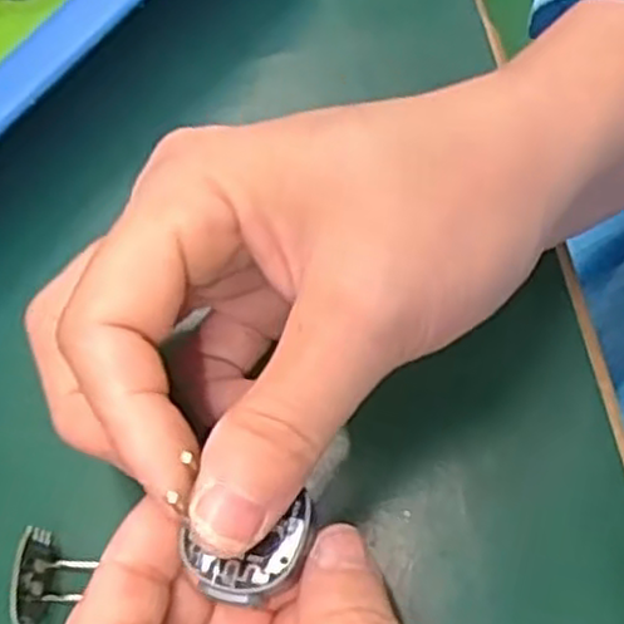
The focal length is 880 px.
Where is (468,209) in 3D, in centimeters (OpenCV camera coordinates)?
(3.0, -1.9, 16.8)

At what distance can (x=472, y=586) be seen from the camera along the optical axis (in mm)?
229

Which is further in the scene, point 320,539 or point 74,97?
point 74,97

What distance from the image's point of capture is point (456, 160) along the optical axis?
0.556 ft

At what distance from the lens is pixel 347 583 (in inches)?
6.55

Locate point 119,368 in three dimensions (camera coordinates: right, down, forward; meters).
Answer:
(-0.035, 0.011, 0.167)

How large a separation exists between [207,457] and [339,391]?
2.7 cm

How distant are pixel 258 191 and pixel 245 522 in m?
0.063

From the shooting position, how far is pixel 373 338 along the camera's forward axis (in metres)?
0.162

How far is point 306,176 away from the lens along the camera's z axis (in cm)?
17.2

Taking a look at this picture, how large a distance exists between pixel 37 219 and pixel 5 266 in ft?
0.051

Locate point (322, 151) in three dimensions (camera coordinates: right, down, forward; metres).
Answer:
(0.002, -0.030, 0.173)

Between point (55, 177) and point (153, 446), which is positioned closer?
point (153, 446)

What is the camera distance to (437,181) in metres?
0.168

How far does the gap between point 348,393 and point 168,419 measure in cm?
3.4

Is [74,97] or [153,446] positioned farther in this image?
[74,97]

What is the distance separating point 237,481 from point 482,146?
0.260 feet

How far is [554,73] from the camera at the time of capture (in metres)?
0.190

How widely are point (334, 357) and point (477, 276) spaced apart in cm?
3.3

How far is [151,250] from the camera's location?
0.561 ft

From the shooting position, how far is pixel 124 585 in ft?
0.542
